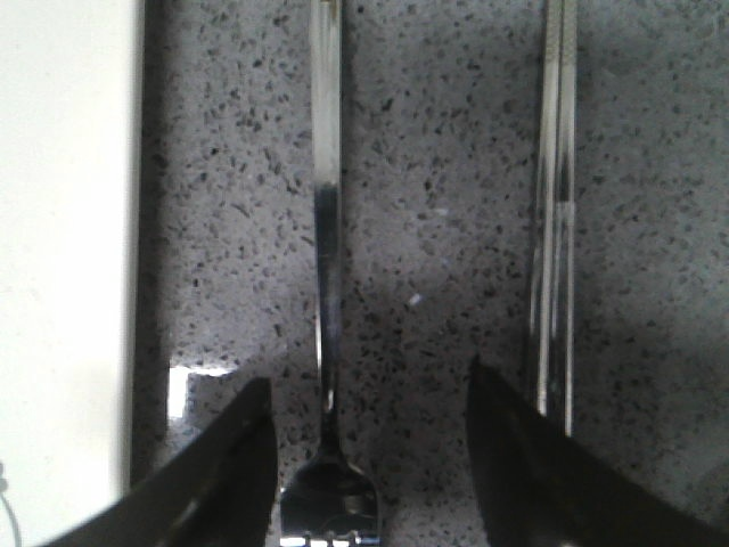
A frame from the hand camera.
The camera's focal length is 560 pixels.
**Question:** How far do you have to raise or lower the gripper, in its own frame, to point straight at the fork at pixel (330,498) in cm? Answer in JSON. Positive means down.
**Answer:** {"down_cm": 2.9}

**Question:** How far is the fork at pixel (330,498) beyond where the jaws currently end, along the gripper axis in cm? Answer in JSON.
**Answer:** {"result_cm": 0.7}

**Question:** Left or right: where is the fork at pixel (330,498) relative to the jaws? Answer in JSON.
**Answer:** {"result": "left"}

